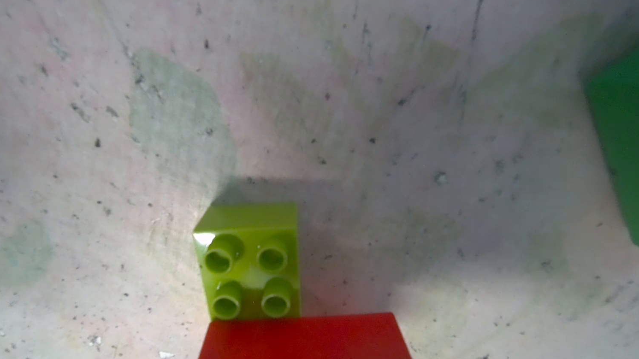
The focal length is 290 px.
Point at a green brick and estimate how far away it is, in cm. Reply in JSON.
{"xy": [638, 145], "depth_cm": 8.3}
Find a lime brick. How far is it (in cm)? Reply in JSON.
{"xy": [251, 256], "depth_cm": 8.4}
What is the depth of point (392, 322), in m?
0.09
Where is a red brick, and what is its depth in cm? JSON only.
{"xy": [304, 340], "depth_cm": 8.5}
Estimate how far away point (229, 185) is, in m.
0.10
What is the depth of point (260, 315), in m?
0.09
